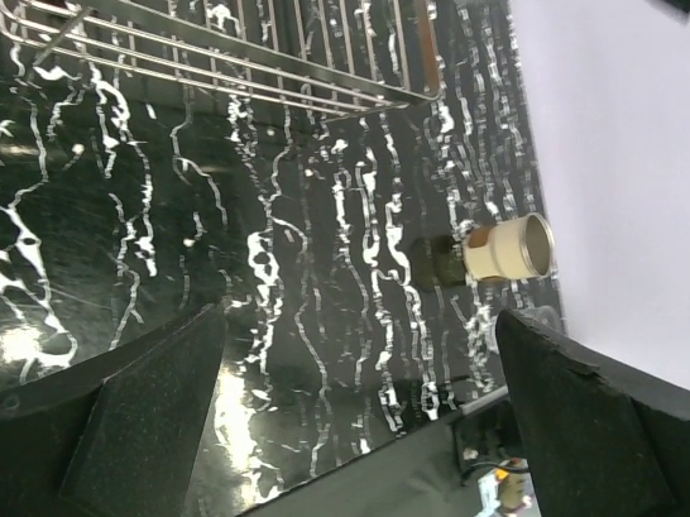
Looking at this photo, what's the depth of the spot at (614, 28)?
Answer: 75.0 centimetres
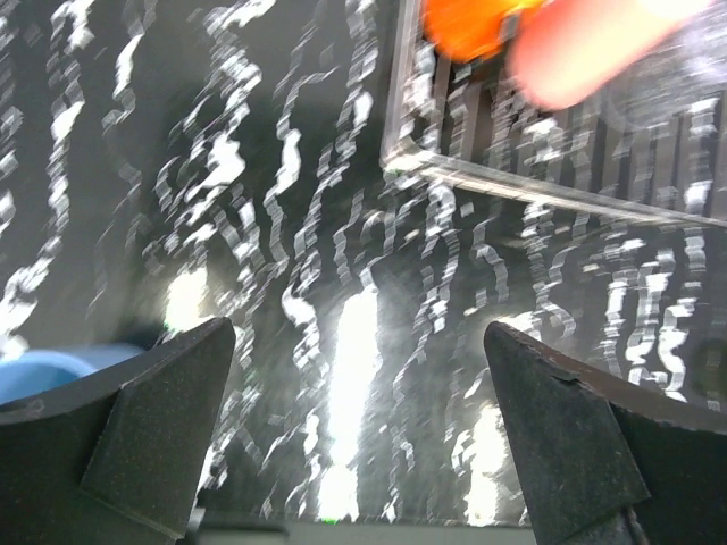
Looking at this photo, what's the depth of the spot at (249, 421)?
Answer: 37.2 centimetres
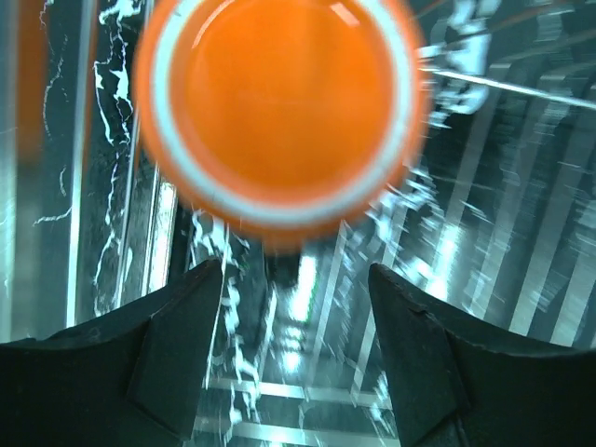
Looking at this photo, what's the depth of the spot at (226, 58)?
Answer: 9.7 centimetres
